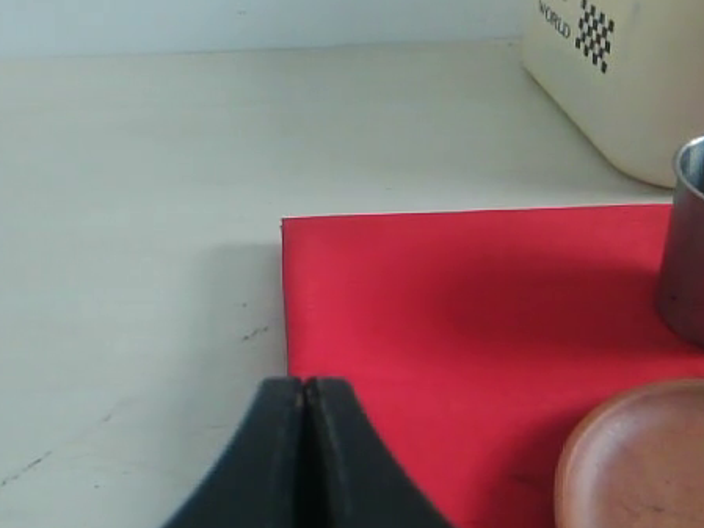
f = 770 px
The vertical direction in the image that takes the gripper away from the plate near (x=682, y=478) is up.
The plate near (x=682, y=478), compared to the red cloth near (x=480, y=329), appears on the right side in the image.
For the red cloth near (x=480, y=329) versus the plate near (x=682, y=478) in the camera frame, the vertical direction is up.
